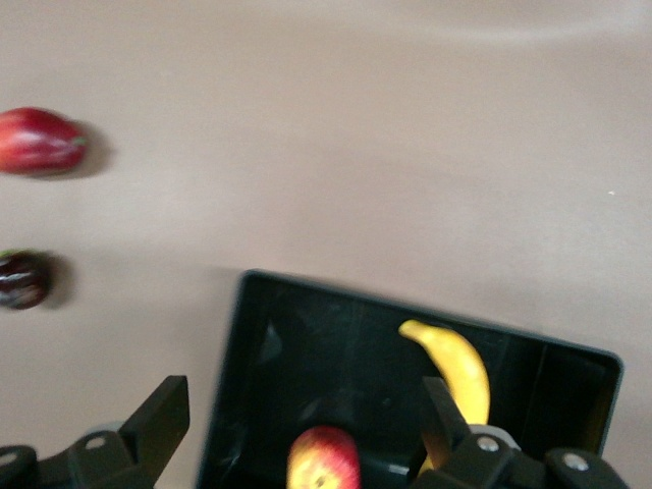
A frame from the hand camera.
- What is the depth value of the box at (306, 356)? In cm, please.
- 42.4 centimeters
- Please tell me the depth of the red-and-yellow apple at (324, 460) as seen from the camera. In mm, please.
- 360 millimeters
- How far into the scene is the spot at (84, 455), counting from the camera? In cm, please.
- 9.9 centimeters
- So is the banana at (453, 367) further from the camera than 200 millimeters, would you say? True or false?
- true
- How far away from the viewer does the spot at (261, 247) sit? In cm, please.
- 42.4 centimeters
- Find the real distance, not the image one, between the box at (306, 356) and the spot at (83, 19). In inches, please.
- 17.3 inches
